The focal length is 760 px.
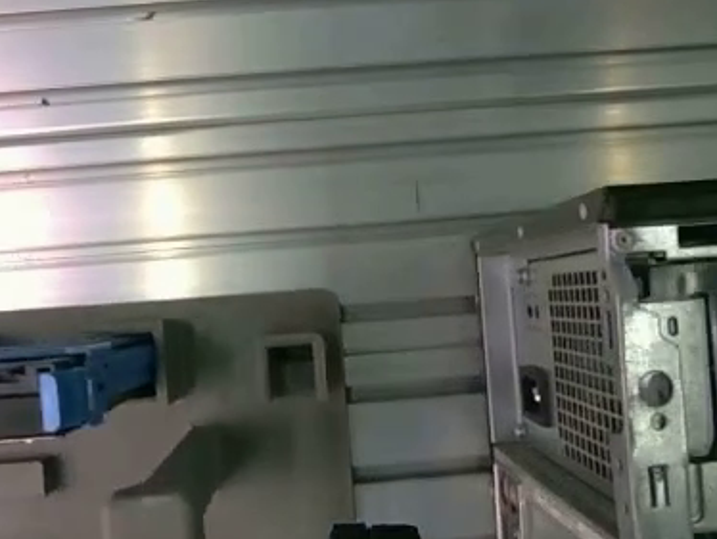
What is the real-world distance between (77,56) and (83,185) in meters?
0.065

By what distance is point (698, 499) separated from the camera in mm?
225

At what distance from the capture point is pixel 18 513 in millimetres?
352

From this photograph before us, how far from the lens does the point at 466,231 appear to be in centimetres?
38.4

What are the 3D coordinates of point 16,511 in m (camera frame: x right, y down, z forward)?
(-0.162, 0.115, 0.352)

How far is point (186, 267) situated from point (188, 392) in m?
0.061

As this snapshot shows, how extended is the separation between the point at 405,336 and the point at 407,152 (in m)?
0.092

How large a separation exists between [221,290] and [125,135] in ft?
0.300

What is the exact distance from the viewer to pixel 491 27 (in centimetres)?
39.0

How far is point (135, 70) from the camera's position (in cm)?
37.6

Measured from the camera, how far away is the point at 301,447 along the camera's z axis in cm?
36.8

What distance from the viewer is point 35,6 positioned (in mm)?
374

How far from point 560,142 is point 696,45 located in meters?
0.089

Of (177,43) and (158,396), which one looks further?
(177,43)

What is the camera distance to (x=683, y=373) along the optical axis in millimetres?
214

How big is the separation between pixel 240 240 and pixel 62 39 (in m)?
0.136

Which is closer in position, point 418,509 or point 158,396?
point 158,396

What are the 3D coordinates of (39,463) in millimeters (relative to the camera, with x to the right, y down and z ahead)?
(-148, 90, 346)

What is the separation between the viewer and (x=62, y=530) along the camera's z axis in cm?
35.4

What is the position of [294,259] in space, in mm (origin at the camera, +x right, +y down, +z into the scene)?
(-32, -5, 378)
